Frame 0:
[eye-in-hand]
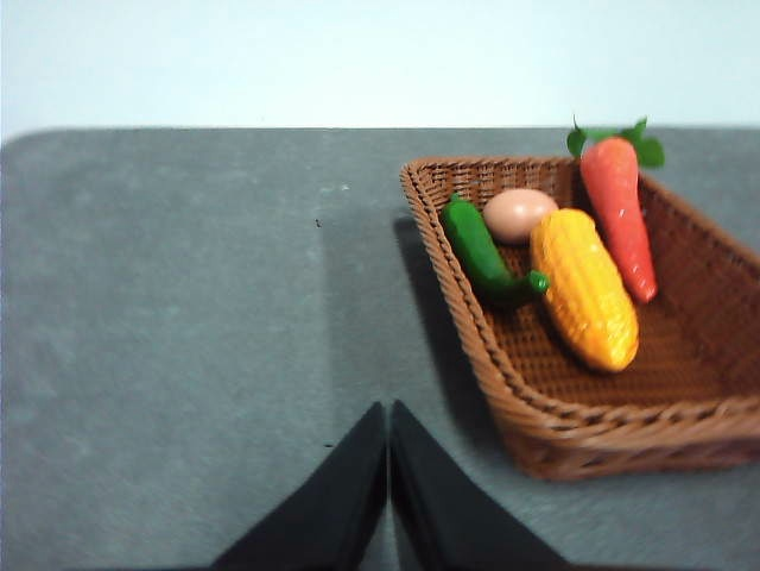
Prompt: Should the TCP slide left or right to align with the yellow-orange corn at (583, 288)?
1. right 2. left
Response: 1.

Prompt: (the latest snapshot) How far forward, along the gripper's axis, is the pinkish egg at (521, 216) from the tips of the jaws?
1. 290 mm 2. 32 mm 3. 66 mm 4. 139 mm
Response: 1.

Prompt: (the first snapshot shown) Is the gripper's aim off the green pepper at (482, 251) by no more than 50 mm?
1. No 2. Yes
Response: 1.

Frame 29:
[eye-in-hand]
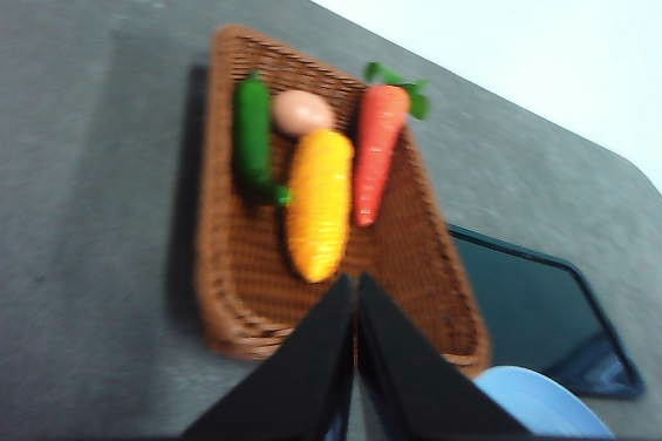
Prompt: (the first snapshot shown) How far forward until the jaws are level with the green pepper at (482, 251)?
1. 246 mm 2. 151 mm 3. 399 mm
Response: 1.

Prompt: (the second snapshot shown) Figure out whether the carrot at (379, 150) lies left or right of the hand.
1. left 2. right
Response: 2.

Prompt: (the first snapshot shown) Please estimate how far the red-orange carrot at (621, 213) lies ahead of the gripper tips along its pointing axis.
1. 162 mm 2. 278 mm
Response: 2.

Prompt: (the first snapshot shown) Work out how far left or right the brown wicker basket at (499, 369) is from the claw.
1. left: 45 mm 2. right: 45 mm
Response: 2.

